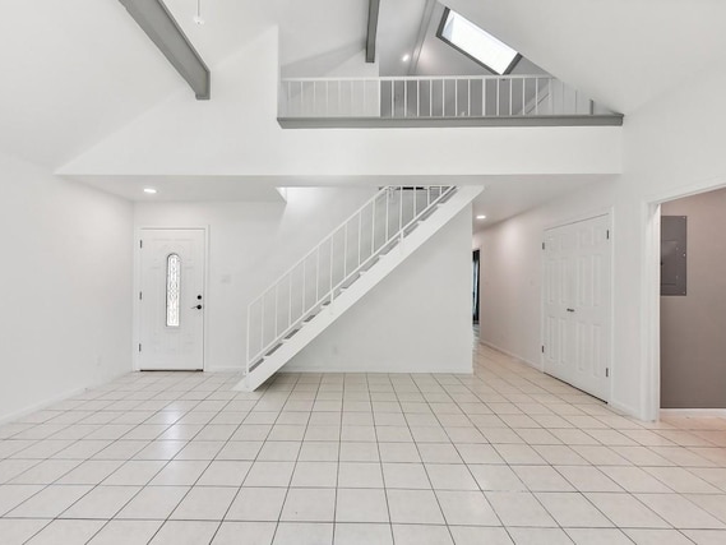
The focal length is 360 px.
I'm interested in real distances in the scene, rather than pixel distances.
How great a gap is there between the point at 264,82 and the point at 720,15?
3.81 metres

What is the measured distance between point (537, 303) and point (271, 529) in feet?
15.8

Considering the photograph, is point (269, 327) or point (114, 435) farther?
point (269, 327)

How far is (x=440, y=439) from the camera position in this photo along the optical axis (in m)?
3.01

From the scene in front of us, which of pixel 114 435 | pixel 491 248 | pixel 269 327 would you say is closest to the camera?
pixel 114 435

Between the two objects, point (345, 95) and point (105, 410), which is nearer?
point (105, 410)

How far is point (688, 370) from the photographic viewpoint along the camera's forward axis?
3599 mm

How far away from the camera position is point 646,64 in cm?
300

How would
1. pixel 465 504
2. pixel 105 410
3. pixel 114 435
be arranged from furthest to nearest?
pixel 105 410 > pixel 114 435 > pixel 465 504

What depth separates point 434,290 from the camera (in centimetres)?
519

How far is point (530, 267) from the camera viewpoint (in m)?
5.70

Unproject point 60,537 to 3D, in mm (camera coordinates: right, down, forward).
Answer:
(-1586, 1394, 1905)

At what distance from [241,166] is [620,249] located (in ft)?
13.4

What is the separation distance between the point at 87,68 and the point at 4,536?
326 cm

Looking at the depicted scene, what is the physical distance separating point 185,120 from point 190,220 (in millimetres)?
1831

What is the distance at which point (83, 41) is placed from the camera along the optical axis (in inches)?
109

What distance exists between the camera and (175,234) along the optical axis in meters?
5.29

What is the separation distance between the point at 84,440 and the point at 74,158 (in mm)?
2766

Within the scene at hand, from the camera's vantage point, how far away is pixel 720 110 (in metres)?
2.66

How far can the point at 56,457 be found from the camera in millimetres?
2735

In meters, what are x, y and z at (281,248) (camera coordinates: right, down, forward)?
(-1.20, -0.36, 5.29)

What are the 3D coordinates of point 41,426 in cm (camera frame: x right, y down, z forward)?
(-291, 140, 329)
